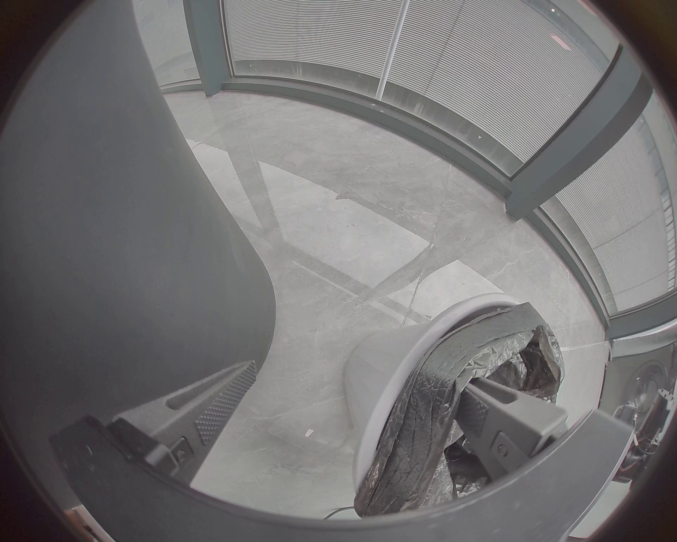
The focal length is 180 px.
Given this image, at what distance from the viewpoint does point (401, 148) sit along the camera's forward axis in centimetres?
51.8

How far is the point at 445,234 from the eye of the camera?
42.7 cm

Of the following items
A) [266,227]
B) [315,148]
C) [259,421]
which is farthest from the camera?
[315,148]

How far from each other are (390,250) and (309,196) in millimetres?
225

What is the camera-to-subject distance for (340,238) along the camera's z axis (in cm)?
38.4

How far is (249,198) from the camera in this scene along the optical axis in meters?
0.388

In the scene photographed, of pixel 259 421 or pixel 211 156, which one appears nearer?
pixel 259 421

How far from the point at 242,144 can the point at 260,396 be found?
652 mm

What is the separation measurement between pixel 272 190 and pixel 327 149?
0.695 ft

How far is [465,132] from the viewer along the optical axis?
0.476m

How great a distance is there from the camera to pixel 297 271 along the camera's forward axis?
1.154 ft

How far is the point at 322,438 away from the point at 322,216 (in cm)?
44.7

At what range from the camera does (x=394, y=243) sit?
397 mm

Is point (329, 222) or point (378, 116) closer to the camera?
point (329, 222)

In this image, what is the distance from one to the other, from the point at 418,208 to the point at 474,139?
0.432 m

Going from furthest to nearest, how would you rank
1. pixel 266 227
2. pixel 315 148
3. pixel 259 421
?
pixel 315 148, pixel 266 227, pixel 259 421

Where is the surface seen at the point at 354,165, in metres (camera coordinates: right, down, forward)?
(0.044, -0.294, 0.458)

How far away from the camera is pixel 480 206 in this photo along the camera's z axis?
0.486 meters

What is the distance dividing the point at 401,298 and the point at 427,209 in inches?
10.12

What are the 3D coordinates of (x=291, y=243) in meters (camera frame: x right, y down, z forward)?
(-0.096, -0.060, 0.368)

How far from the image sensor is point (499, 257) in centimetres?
43.4

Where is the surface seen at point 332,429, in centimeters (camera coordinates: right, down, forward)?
(-1.2, 28.7, 27.0)

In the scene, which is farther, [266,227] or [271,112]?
[271,112]
